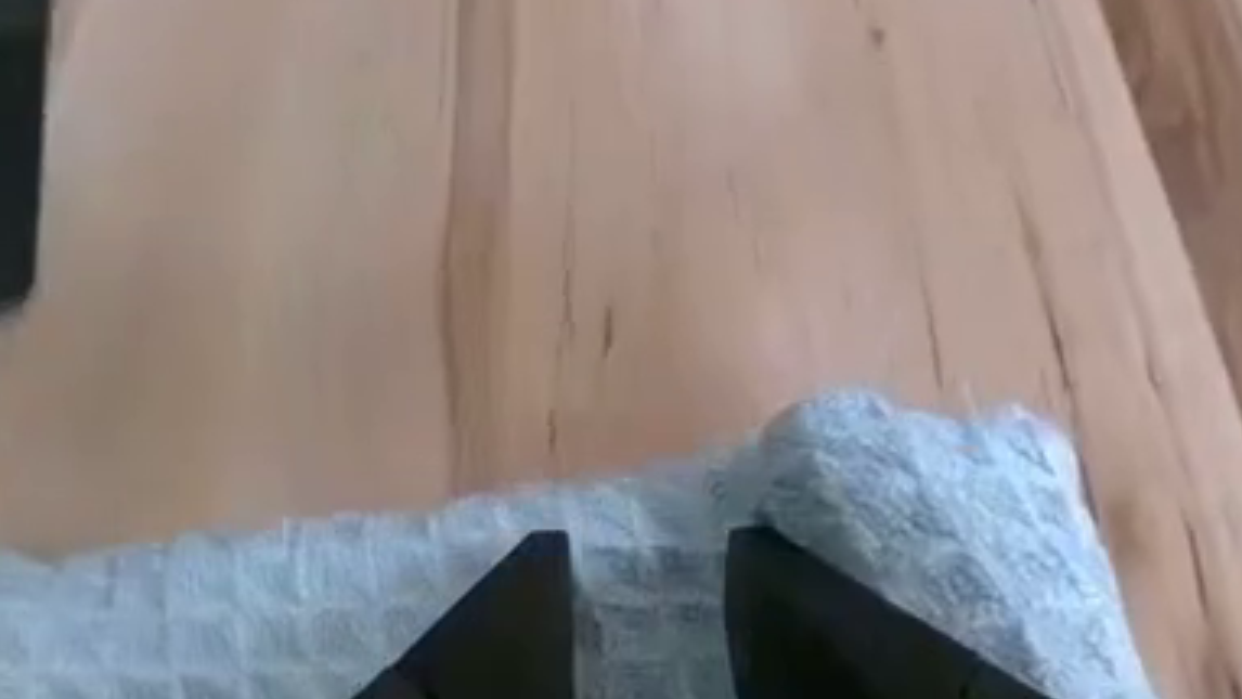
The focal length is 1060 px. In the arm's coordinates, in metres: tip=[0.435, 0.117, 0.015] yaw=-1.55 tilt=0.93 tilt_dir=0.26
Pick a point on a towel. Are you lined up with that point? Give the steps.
Towel: at (154, 681)
Where the gripper would land if lowered vertically: (677, 588)
Offset right in the image ≈ -0.058 m
Offset up in the image ≈ -0.008 m
Image right, in the arm's axes = (cos(yaw), sin(yaw)) = (cos(-1.55), sin(-1.55)) = (0.021, -1.000)
Image up, in the arm's axes = (-sin(yaw), cos(yaw)) = (1.000, 0.021)
Move = offset right · image right + offset up · image up = -0.058 · (0.021, -1.000) + (-0.008) · (1.000, 0.021) = (-0.009, 0.058) m
Target = tip + move = (0.435, 0.117) + (-0.009, 0.058) = (0.426, 0.175) m
Distance to move = √((-0.009)² + 0.058²) = 0.059 m
Lined up (within 0.02 m)? 0.059 ≥ 0.02, so no
